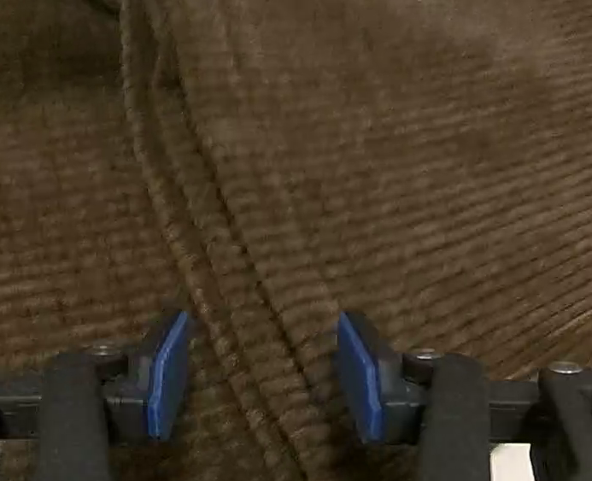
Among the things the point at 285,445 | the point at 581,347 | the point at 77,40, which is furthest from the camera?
the point at 77,40

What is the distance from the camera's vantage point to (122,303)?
188mm

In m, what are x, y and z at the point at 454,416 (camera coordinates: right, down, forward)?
(0.023, 0.026, 0.088)

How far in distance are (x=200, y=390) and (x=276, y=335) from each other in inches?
1.03

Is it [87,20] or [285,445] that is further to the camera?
[87,20]

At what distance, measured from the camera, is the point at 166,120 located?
0.220 m

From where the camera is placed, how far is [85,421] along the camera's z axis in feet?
0.273

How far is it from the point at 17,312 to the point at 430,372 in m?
0.128

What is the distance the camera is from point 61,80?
0.752 feet

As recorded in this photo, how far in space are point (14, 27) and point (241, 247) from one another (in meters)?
0.133

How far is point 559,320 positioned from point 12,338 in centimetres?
17.2

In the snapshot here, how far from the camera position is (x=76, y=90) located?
22.9 cm

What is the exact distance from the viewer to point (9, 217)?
0.195m

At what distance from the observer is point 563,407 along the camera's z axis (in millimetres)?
87

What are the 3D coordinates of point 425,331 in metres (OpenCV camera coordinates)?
(0.038, 0.027, 0.187)

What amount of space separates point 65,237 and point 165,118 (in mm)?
57

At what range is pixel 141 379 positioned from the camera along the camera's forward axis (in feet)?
0.342

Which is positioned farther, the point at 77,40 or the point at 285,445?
the point at 77,40

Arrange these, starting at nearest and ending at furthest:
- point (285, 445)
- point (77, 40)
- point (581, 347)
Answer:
point (285, 445)
point (581, 347)
point (77, 40)

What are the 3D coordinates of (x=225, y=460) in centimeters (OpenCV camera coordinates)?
(-1.8, 5.8, 16.0)

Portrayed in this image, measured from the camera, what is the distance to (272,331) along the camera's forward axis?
7.00 inches

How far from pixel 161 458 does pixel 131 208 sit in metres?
0.085
